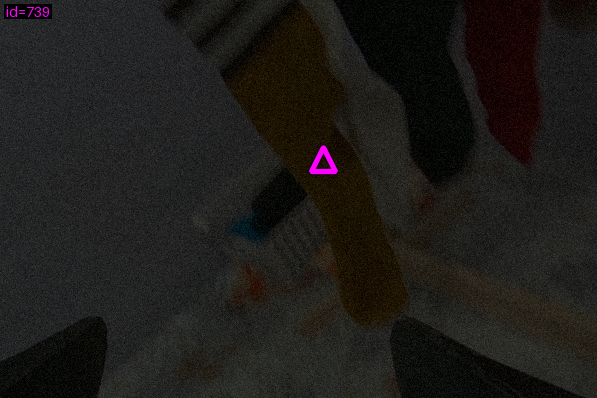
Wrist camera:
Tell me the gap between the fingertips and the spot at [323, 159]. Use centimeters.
The fingertips are 20.5 cm from the spot at [323, 159].
